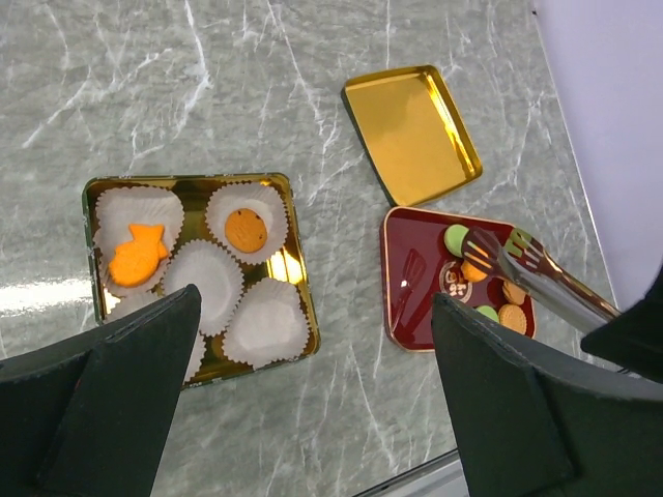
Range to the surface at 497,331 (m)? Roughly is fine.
0.10 m.
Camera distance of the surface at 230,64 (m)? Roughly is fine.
0.44 m.
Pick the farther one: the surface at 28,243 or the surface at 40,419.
The surface at 28,243.
